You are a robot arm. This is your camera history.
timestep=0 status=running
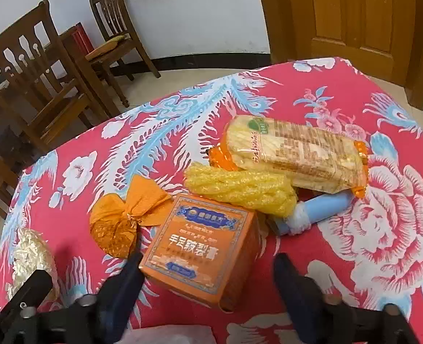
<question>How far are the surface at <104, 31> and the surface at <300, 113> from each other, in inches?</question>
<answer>About 75.5 in.</answer>
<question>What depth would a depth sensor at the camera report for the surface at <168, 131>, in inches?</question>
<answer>About 9.2 in.</answer>
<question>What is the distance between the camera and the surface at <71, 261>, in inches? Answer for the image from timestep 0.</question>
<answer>About 6.4 in.</answer>
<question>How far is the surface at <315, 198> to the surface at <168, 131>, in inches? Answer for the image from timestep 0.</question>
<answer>About 6.5 in.</answer>
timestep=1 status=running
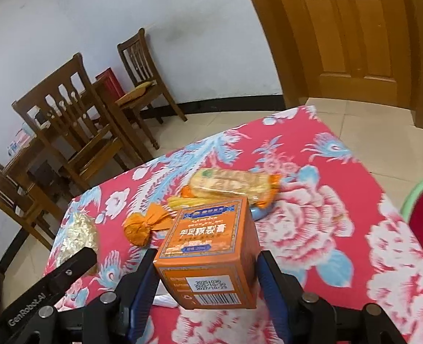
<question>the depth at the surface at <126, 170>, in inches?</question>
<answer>About 63.9 in.</answer>
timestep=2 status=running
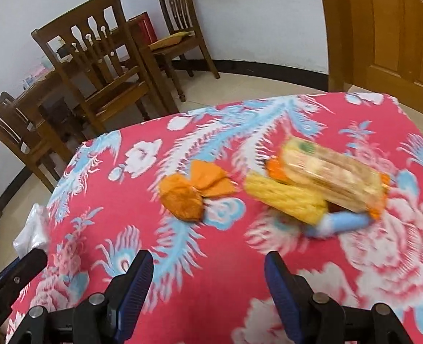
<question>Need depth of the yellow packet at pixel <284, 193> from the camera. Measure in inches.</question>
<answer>About 5.2 in.</answer>
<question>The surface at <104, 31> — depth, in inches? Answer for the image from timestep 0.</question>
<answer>About 56.0 in.</answer>
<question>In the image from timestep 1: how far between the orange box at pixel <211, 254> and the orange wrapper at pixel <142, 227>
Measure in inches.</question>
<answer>About 8.4 in.</answer>
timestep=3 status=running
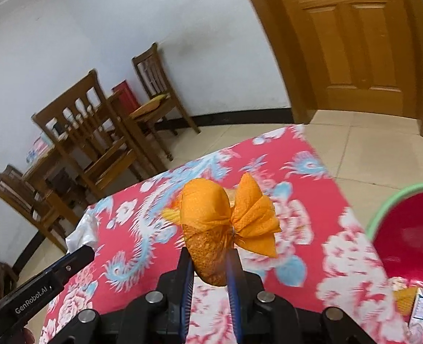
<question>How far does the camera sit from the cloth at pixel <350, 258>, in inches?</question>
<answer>About 7.4 in.</answer>
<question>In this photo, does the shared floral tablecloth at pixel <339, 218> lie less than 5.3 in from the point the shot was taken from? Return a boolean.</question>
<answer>False</answer>
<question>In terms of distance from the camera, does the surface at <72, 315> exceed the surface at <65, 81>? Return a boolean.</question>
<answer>False</answer>
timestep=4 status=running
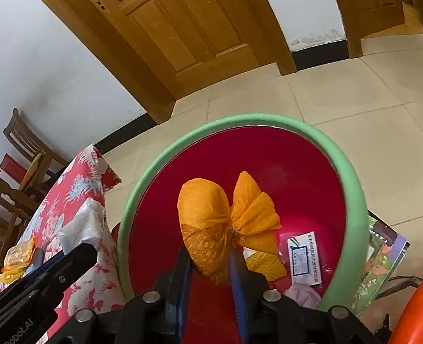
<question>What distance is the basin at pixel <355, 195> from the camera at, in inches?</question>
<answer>About 4.4 in.</answer>
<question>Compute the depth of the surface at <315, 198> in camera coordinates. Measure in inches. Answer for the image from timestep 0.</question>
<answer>About 4.9 in.</answer>
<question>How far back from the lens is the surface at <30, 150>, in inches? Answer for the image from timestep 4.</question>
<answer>About 61.2 in.</answer>
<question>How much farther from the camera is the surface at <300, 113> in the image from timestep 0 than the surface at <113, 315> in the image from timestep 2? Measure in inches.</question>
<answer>5.5 in.</answer>
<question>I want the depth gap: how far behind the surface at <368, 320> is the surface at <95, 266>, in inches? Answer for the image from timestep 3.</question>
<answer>About 8.7 in.</answer>
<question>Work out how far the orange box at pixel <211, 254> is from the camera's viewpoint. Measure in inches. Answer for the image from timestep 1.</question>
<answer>About 3.7 in.</answer>
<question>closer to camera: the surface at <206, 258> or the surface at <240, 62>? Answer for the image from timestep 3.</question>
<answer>The surface at <206, 258>.</answer>
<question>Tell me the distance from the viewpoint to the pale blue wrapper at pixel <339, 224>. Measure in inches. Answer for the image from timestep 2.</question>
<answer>About 5.7 in.</answer>
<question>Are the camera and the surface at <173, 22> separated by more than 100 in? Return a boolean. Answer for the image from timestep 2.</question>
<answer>False</answer>
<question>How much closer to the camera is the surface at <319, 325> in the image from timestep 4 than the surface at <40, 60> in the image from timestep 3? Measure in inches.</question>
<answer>67.3 in.</answer>
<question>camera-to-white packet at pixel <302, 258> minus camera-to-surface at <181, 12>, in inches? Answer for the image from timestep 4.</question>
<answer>About -30.3 in.</answer>
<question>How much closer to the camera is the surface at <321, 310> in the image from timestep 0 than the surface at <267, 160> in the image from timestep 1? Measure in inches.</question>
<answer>9.9 in.</answer>
